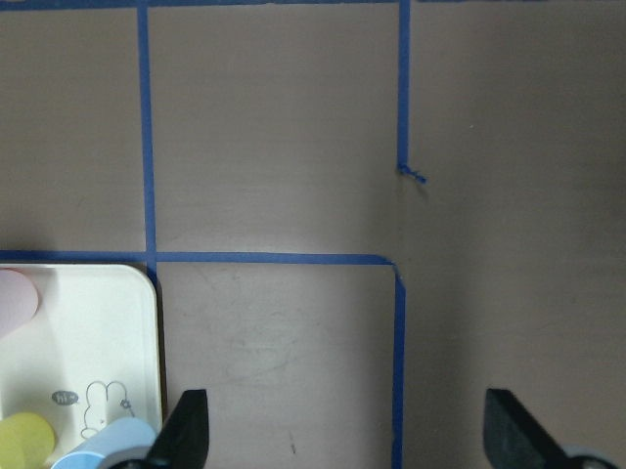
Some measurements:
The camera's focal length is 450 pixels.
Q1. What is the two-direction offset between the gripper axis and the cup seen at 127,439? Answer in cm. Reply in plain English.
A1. Aligning the claw with the cup seen at 127,439 in the gripper's own frame takes 18.6 centimeters left and 15.6 centimeters down.

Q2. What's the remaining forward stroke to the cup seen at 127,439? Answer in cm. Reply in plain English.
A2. The cup seen at 127,439 lies ahead of the gripper tips, along the gripper axis, by 23.5 centimeters.

